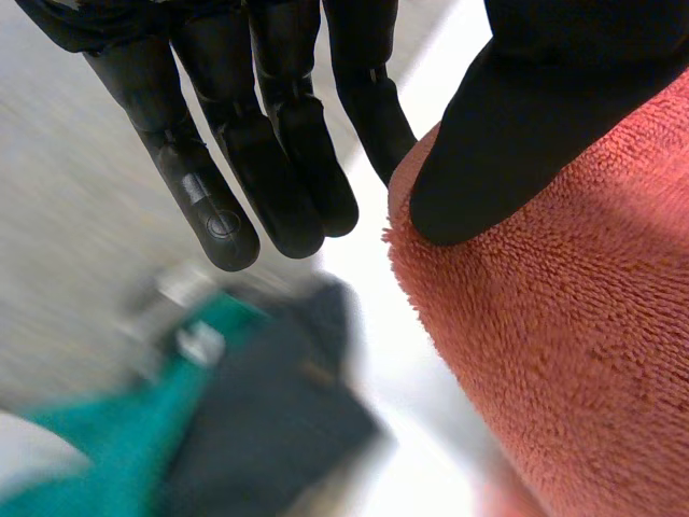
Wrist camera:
additional distance the point at (152,390) beyond the point at (412,347): 10.1 cm
range to the point at (438,71): 58.9 cm
range to the point at (193,341): 42.8 cm
nearest pick (the point at (338,269), the point at (201,416)): the point at (201,416)
distance camera to the point at (290,430): 28.2 cm
